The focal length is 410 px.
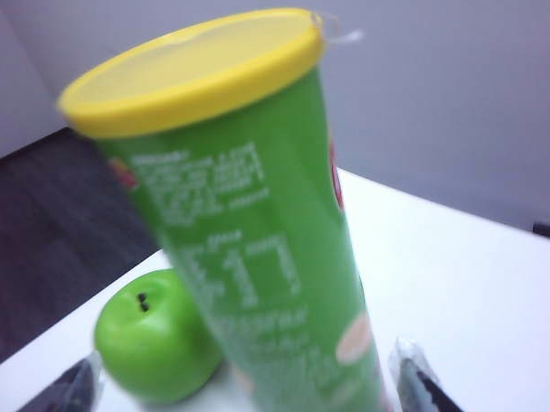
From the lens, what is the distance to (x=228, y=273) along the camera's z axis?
0.121 metres

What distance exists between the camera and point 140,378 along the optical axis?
0.230 meters

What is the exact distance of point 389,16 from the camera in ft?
2.155

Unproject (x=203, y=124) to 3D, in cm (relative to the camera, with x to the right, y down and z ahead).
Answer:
(-1.6, -1.9, 9.4)

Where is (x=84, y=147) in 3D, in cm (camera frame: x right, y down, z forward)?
(-121.7, -37.3, 265.2)

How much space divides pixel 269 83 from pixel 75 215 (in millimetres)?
2015

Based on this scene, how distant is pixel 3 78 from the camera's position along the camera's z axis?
2576 mm

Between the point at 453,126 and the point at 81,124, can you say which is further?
the point at 453,126

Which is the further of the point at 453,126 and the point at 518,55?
the point at 453,126

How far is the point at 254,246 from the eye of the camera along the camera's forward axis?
0.379 ft

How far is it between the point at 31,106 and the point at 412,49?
9.149 ft

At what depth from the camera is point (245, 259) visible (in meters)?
0.118

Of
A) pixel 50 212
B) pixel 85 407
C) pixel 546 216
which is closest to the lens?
pixel 85 407

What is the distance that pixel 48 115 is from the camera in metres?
2.815

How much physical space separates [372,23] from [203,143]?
0.681 m

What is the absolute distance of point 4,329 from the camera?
4.408 ft

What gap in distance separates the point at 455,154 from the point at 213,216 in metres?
0.696
